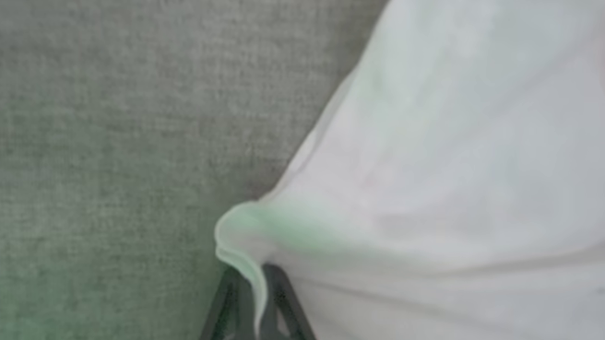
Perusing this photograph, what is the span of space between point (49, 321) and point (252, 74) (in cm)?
6.3

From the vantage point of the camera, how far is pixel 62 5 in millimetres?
83

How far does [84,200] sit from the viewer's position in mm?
81

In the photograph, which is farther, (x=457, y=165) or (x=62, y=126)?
(x=457, y=165)

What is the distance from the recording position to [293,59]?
3.86 inches

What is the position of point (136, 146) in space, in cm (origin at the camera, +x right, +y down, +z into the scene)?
(-3.2, -0.5, 8.6)

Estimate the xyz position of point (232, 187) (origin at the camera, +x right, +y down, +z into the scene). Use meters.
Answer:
(-0.014, 0.004, 0.091)

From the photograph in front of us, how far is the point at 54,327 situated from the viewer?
0.256 feet

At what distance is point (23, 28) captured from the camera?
0.264ft

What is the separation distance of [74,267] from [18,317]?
0.043 feet

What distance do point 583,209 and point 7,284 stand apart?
12.3 cm

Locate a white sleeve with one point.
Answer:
(498, 260)

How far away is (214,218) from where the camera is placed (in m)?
0.090

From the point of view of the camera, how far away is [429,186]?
10.3cm

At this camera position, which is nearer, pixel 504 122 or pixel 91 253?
pixel 91 253

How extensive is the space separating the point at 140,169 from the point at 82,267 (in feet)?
0.071

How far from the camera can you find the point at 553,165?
0.353ft
